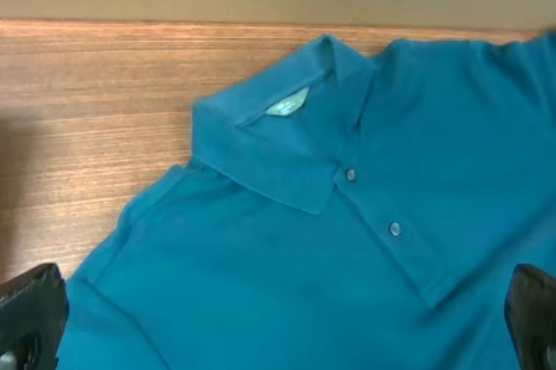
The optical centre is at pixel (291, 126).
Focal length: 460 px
What would the camera-frame (x right, y up, z backward) coordinates of the collar be, in inches, if you shifted the origin to the gripper's fingertips?
=> (0.0, -0.3, -11.8)
